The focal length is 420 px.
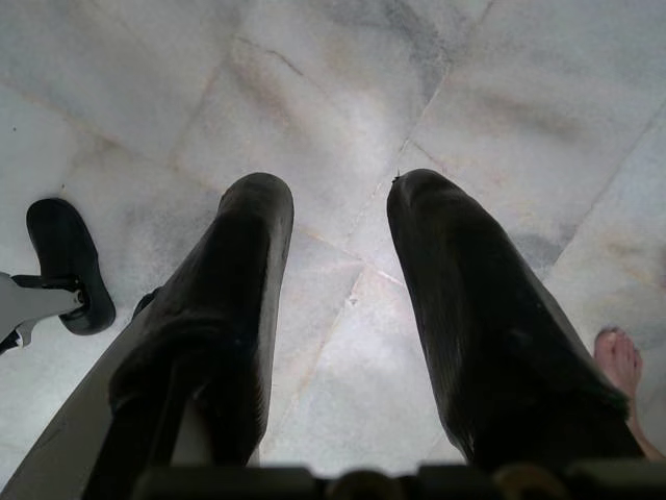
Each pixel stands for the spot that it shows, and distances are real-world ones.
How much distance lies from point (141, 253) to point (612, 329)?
0.751 meters

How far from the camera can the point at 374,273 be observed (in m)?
0.642

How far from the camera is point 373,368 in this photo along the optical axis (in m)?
0.664

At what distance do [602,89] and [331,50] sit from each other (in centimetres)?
42.2

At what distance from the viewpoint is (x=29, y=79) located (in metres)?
0.564

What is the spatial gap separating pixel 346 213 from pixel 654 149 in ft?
1.661

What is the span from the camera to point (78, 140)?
0.578 meters

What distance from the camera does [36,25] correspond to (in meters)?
0.558

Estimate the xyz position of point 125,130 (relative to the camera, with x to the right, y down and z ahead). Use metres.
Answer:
(-0.286, -0.154, 0.582)

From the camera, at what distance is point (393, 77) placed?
2.001 ft

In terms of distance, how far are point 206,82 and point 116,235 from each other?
0.829 feet

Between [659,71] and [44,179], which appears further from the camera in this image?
[659,71]

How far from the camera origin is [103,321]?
597 mm

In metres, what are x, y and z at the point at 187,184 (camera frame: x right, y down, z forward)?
(-0.203, -0.081, 0.597)

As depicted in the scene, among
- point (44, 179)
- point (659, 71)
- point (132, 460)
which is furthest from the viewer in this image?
point (659, 71)

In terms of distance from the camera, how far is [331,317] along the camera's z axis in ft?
2.130

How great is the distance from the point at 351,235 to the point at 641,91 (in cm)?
50.8

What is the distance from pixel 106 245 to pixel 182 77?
0.261 metres

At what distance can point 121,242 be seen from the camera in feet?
1.964

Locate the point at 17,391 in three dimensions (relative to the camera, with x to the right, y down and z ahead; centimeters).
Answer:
(-46.3, 22.2, 61.7)

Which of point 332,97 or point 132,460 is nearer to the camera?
point 132,460

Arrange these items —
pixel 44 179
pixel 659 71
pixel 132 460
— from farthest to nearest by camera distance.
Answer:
pixel 659 71
pixel 44 179
pixel 132 460
